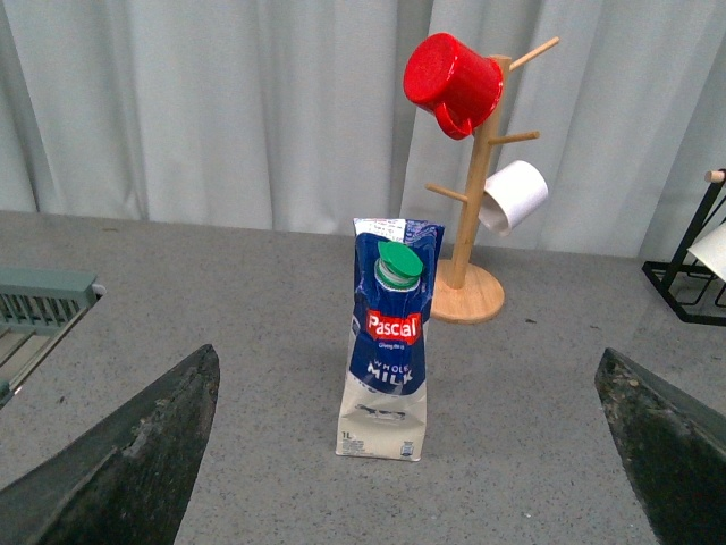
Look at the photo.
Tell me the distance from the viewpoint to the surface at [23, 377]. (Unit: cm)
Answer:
46.0 cm.
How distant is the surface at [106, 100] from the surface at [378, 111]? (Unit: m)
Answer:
0.390 m.
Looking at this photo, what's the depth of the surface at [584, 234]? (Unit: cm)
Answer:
70.5 cm.
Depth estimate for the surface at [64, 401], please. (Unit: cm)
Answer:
42.7 cm.
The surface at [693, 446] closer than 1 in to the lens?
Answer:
No.
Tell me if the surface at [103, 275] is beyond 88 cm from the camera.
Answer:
No.
